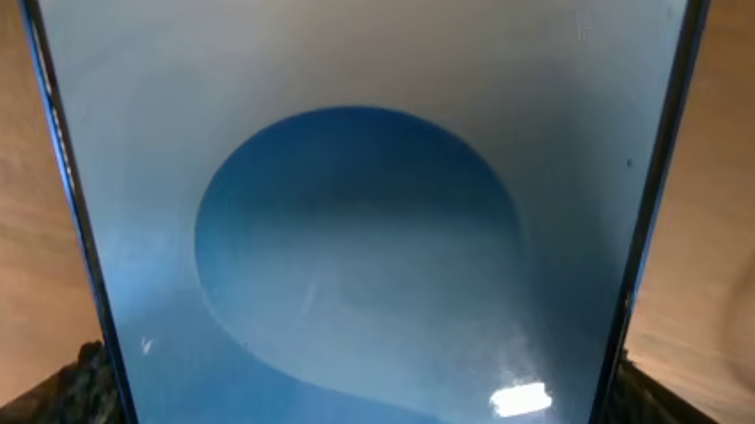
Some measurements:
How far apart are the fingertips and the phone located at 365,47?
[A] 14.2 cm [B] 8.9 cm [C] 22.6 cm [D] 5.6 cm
D
